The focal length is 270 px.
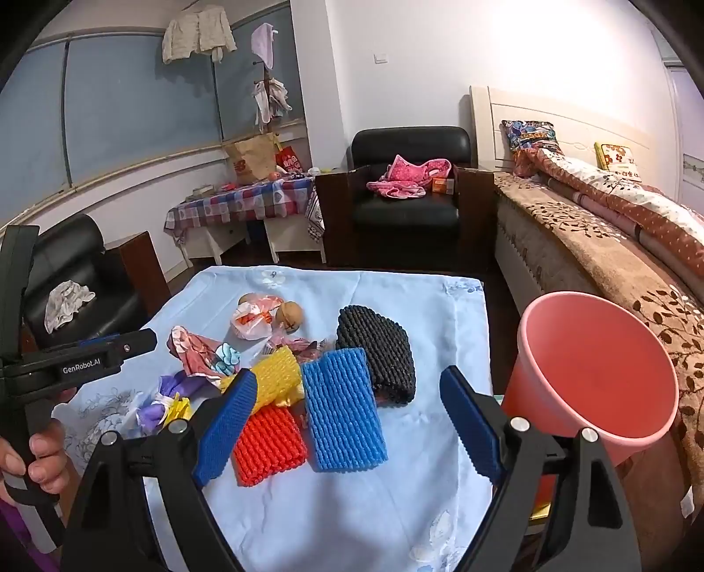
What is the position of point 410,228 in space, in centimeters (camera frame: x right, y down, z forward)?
(30.1, -35.2, 129.4)

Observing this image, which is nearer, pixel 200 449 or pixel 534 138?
pixel 200 449

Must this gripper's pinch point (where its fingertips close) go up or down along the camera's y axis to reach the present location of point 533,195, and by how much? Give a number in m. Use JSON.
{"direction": "up", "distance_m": 0.452}

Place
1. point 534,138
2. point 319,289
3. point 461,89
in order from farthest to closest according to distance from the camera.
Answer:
point 461,89, point 534,138, point 319,289

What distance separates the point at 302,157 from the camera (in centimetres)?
197.3

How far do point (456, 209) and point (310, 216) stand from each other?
0.771m

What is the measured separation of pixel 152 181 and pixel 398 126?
6.147ft

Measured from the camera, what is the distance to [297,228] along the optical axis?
1571mm

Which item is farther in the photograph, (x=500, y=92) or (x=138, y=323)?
(x=500, y=92)

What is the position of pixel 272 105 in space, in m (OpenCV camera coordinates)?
(-0.581, -1.444, 1.582)

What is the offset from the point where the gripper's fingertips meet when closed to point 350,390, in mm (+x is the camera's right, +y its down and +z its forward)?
(-1, 29, 58)

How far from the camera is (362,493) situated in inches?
6.22

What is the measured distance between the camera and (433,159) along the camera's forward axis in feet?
4.930

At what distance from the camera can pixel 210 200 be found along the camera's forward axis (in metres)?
1.578

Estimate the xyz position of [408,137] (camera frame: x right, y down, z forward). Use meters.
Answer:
(0.386, -1.058, 1.520)

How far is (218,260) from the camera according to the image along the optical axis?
187.0cm

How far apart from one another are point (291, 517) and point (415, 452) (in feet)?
0.350

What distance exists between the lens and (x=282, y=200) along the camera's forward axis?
144.7 centimetres

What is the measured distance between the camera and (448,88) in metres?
1.371

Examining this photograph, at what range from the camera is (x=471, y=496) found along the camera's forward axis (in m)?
0.134

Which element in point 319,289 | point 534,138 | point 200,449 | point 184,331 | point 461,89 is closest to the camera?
point 200,449

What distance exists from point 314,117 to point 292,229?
3.048 feet

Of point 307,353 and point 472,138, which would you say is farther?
point 472,138

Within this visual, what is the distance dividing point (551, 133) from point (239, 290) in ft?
6.395

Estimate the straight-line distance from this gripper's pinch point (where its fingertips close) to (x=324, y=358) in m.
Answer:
0.076

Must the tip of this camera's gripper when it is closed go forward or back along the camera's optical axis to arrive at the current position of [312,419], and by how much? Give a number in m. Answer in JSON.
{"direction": "forward", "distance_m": 0.060}

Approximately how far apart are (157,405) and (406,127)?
1.974m
